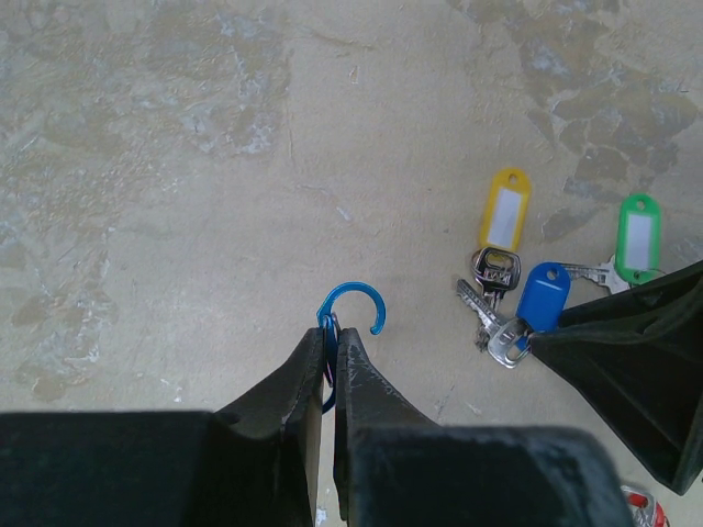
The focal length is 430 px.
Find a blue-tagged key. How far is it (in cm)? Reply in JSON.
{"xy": [547, 286], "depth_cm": 22.1}
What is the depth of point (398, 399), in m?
0.084
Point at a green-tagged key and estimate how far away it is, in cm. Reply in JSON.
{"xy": [640, 216], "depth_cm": 22.7}
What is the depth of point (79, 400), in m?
0.204
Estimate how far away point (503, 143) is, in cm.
22.6
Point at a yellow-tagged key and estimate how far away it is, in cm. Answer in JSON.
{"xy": [506, 208], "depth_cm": 22.2}
